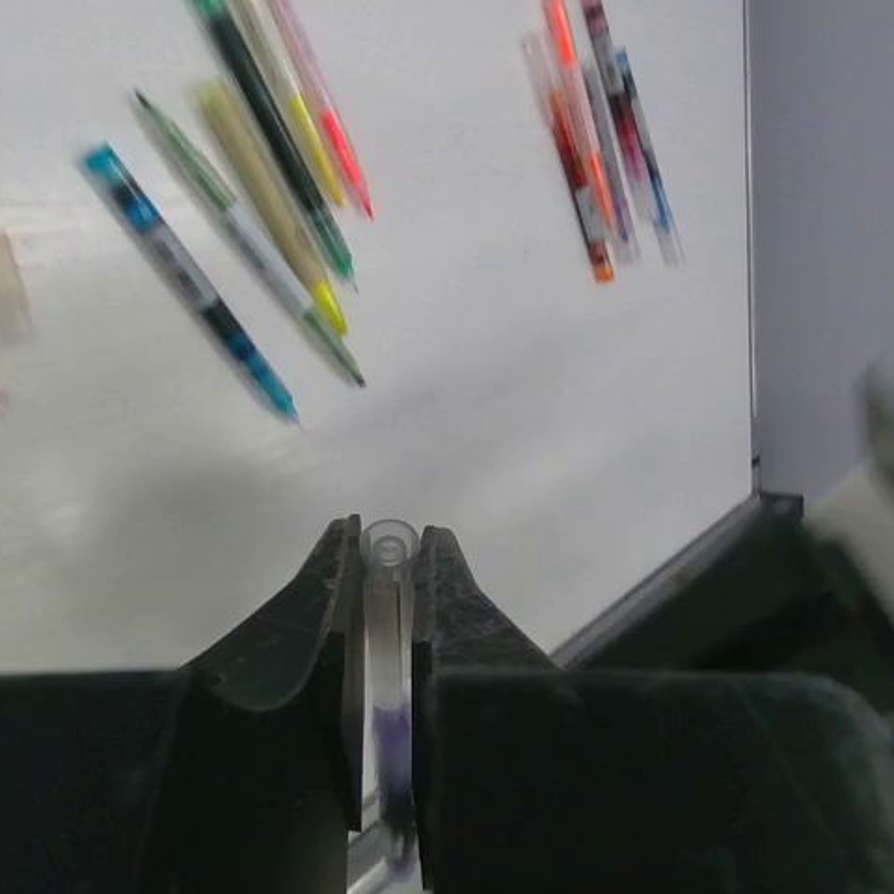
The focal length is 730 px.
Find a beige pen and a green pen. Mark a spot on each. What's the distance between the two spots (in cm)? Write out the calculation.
Beige pen: pixel (222, 107), depth ≈ 25.3 cm
Green pen: pixel (243, 231), depth ≈ 26.5 cm
Offset in the image plane ≈ 4.0 cm
Depth offset = 26.5 - 25.3 = 1.2 cm
Distance = √(offset in the image plane² + depth offset²) = √(4.0² + 1.2²) = 4.2 cm
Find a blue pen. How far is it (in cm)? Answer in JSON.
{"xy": [103, 162], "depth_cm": 23.0}
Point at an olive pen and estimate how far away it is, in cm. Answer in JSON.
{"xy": [226, 36], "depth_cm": 25.2}
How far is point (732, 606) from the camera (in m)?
0.18
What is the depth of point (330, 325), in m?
0.30
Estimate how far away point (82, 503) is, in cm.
24.2
